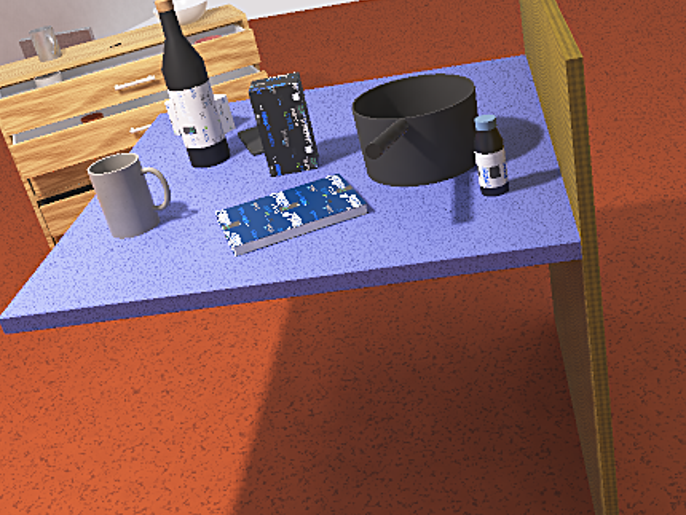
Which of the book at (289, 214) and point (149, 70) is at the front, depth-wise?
book at (289, 214)
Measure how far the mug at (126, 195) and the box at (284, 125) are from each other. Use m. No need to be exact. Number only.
0.3
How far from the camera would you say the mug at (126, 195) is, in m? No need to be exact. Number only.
1.4
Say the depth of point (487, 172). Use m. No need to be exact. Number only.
1.3
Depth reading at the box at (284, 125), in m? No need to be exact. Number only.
1.5
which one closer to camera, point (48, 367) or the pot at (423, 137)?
pot at (423, 137)
